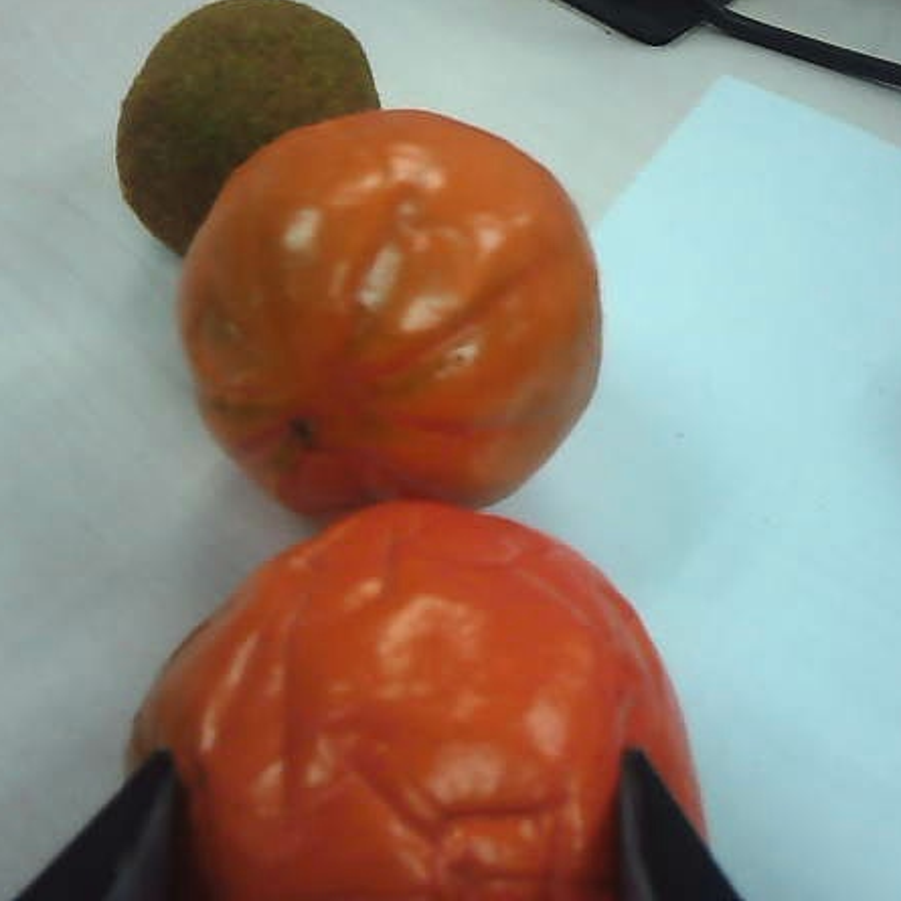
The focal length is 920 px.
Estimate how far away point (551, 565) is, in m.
0.12
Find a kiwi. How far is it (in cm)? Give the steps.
Position in the image: (252, 69)
Opposite edges: (120, 183), (334, 20)
Apparent span = sqrt((334 - 120)**2 + (183 - 20)**2) = 269 px
Physical span ~ 6.3 cm
Distance from the camera = focal length * physical span / apparent span = 920 * 6.3 / 269 = 21.5 cm
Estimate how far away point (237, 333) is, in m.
0.14
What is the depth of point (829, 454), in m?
0.22
